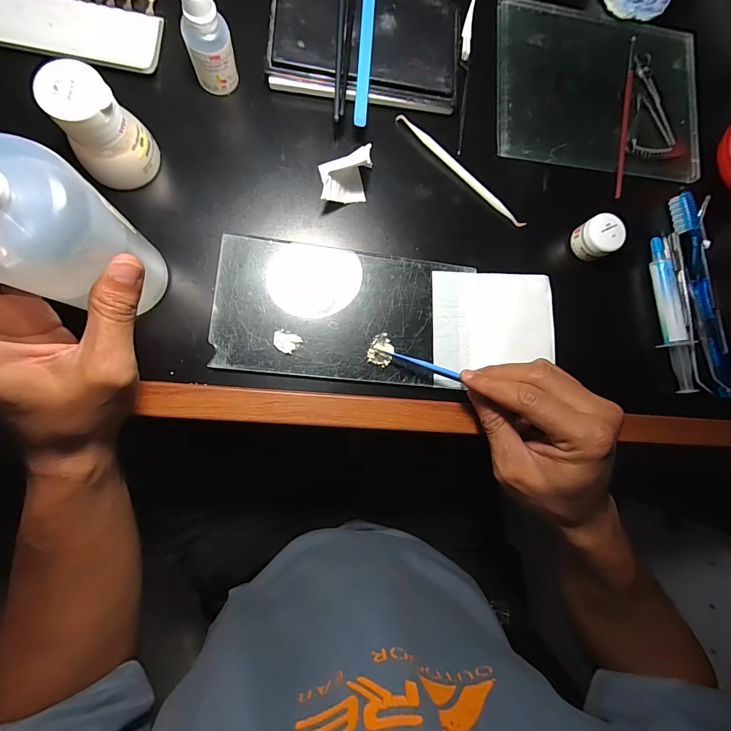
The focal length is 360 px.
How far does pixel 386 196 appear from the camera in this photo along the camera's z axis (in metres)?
0.296

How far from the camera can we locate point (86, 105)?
0.686 ft

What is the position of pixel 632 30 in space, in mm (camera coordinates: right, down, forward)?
(248, -313, 325)

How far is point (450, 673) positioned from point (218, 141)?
42.1 centimetres

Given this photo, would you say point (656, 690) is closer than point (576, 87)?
Yes

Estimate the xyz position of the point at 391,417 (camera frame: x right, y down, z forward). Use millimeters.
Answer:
(20, 40, 281)

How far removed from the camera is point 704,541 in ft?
2.693

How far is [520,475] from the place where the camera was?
9.61 inches

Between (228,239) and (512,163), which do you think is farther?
(512,163)

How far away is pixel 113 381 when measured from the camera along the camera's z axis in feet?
0.621

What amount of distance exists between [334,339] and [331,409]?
0.173 ft

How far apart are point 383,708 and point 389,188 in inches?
13.73

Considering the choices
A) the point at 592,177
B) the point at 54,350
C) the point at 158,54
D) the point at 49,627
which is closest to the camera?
the point at 54,350

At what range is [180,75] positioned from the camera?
280mm

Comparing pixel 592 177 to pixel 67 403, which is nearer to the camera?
pixel 67 403

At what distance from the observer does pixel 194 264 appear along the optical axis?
0.271m

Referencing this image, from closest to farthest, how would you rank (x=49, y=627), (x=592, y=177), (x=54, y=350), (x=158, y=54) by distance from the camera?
(x=54, y=350), (x=49, y=627), (x=158, y=54), (x=592, y=177)

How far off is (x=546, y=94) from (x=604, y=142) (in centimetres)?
6.8

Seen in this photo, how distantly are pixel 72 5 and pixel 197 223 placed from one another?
18.5cm

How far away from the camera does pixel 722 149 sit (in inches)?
12.71

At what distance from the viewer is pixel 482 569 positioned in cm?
48.8

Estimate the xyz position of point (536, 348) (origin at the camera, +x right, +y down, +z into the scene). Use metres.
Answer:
(0.141, -0.015, 0.297)

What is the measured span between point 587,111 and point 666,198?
112 millimetres
